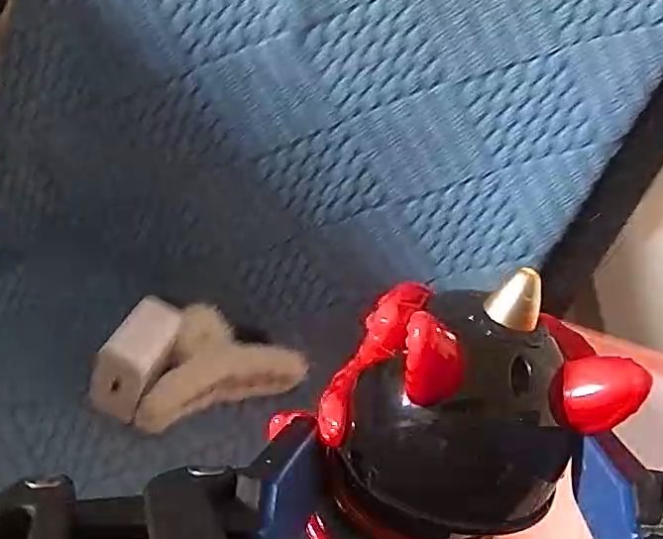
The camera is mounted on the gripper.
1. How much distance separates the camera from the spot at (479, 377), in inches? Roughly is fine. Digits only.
5
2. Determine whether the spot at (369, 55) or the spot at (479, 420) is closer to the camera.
spot at (479, 420)
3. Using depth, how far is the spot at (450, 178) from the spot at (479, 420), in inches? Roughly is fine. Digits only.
12
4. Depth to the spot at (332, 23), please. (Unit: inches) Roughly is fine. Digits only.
15
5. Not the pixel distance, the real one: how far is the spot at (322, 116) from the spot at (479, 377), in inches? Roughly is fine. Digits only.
12
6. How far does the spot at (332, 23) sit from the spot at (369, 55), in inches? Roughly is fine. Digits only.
1
